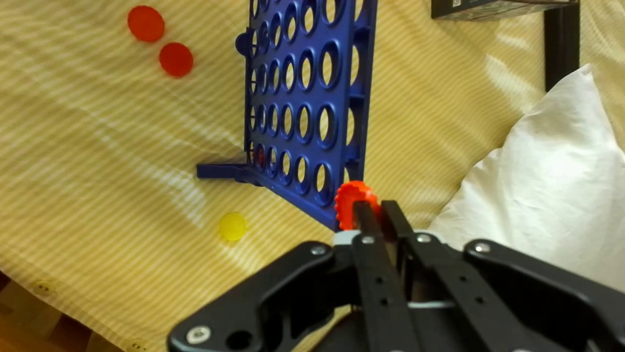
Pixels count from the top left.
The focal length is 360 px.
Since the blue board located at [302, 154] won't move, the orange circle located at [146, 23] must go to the right in the image to meet it.
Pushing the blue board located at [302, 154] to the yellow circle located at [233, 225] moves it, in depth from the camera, farther
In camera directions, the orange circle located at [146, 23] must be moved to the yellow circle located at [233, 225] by 68mm to the right, 203mm down and 67mm forward.
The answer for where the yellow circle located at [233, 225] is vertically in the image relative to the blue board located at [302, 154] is down.
